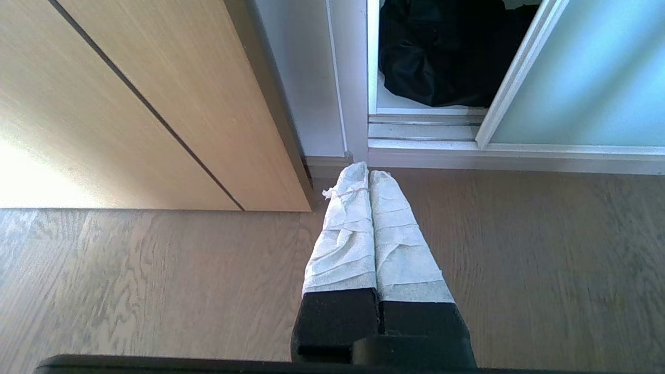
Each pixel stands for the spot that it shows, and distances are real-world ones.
Question: Distance, pixel (69, 108) to pixel (61, 314)?
Answer: My estimate is 53.6 cm.

Question: Pixel (563, 310) closer than 100 cm to the lens?
Answer: yes

Question: Any idea how far pixel (649, 211) is from pixel (528, 198)?
Answer: I'd say 24.4 cm.

Question: I want to know how far pixel (393, 53) is from the camera.
Answer: Maybe 72.1 cm.

Question: Any idea how far pixel (34, 172) is from pixel (393, 53)?
Answer: That's roughly 74.2 cm.

Question: What's the camera's distance to pixel (649, 211)?
Answer: Looks like 71.9 cm.

Question: how far away is pixel (528, 198) from the camera in this shot
Answer: Close to 75.4 cm.

Question: Tell me the depth offset from pixel (34, 172) to pixel (61, 314).
Answer: About 10.0 cm further away.

